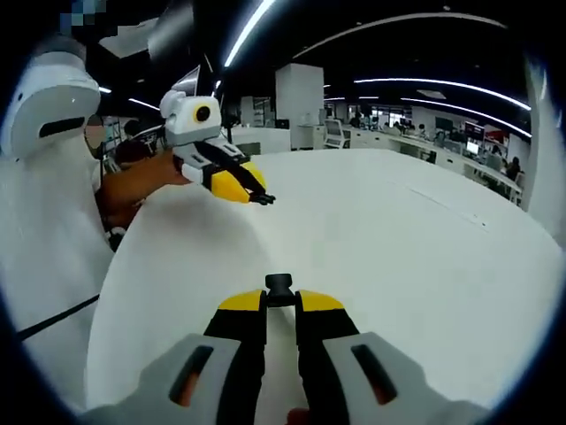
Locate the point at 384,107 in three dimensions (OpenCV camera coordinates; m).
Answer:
(3.123, -3.236, 4.465)

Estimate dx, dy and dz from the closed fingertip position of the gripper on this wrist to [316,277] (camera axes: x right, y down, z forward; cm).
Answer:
(2.0, 0.6, 4.0)

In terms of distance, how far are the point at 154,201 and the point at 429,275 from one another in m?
0.479

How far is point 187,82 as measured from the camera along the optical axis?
0.642 metres

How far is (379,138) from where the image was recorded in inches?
96.40

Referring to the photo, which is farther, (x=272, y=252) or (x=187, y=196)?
(x=187, y=196)

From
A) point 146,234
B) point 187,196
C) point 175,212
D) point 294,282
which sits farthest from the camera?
point 187,196

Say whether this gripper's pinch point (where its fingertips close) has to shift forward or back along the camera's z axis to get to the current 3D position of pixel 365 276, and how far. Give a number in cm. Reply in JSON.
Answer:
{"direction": "forward", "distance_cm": 3.6}

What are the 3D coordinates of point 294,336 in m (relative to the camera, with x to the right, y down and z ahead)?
(0.009, 0.088, 0.113)

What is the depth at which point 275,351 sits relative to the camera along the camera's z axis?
0.333 feet

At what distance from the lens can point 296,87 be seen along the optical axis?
405.6 cm

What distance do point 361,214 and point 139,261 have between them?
321 millimetres

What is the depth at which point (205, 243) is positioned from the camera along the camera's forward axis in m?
0.211

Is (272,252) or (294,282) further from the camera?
(272,252)

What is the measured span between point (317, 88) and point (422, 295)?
5392mm

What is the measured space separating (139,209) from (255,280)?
30.6 cm

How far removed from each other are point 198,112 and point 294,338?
27.1 cm

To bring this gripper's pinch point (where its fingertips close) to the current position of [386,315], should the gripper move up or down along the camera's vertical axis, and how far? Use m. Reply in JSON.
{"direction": "down", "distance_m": 0.030}

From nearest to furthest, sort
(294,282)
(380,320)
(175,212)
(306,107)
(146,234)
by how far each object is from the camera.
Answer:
(380,320) < (294,282) < (146,234) < (175,212) < (306,107)

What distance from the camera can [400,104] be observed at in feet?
13.342

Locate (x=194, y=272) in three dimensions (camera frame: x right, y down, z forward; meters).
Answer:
(-0.089, 0.060, 0.167)

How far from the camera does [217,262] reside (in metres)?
0.183

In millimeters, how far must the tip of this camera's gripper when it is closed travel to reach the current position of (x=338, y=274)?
60

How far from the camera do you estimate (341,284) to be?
0.517 ft

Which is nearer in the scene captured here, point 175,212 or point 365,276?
point 365,276

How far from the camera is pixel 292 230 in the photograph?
24.0cm

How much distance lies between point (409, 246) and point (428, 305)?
9.6 cm
